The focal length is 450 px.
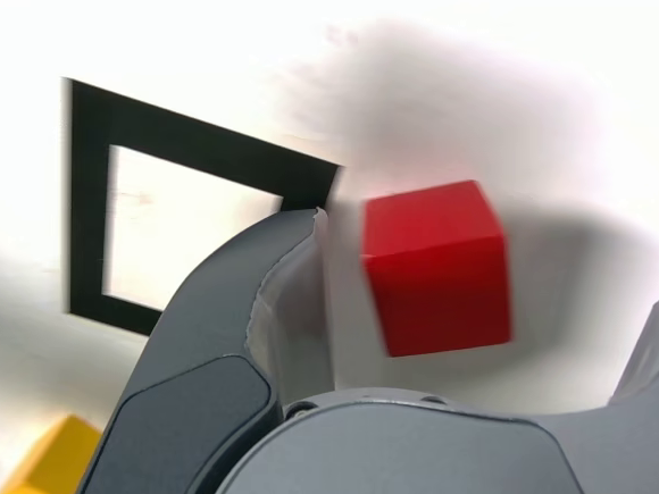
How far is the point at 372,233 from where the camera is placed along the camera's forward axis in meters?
0.136

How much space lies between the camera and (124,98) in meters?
0.148

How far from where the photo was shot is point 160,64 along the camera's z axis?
5.58 inches

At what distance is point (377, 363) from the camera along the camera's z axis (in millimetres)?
199

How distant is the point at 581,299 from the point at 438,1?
12.2 centimetres

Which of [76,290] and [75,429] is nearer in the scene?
[76,290]

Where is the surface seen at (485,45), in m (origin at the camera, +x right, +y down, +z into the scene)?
(0.047, -0.060, 0.134)

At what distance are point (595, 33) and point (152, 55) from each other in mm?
134

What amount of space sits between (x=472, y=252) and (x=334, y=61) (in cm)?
7.2

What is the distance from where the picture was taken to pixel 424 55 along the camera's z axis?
0.446ft

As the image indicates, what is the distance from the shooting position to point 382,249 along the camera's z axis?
0.414ft

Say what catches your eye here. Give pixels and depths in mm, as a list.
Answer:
- red cube (439, 269): 123 mm

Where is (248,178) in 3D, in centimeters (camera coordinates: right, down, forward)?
(-2.9, -2.4, 15.9)

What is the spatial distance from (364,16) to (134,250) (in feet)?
0.401

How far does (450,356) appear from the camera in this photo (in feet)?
0.637

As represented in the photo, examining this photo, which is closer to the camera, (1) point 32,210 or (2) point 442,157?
(2) point 442,157

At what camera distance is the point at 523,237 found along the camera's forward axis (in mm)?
163

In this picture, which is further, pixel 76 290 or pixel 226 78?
pixel 76 290
